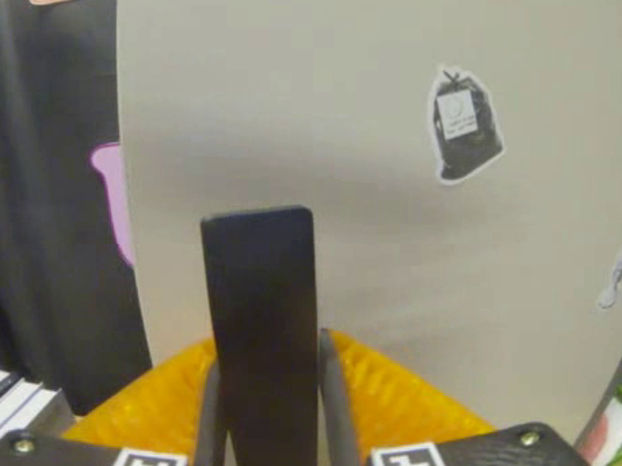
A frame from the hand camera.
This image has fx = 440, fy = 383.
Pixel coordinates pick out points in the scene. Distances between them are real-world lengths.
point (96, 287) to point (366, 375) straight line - 81 cm
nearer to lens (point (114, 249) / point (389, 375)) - point (389, 375)
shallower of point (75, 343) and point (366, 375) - point (366, 375)
